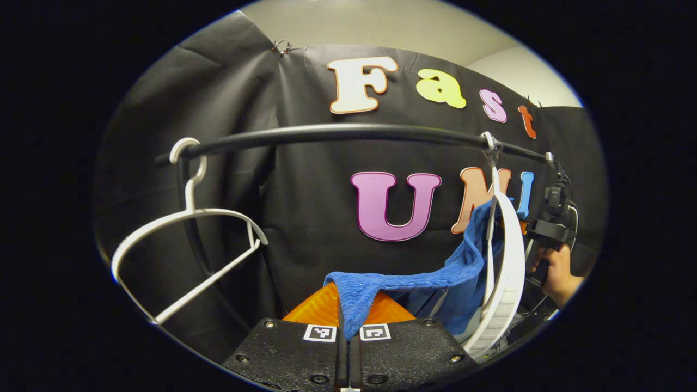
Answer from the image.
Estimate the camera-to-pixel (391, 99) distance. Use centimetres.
I'd say 51.6 cm.
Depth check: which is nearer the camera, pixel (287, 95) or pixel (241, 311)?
The nearer one is pixel (241, 311).
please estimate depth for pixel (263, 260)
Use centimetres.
57.5 cm or so.
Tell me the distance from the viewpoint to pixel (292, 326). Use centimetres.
It's about 6.1 cm away.
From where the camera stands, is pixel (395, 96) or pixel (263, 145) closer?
Pixel (263, 145) is closer to the camera.
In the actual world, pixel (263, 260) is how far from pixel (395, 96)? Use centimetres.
roughly 85.0 cm
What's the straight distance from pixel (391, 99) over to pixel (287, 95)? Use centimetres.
The distance is about 38.8 cm.
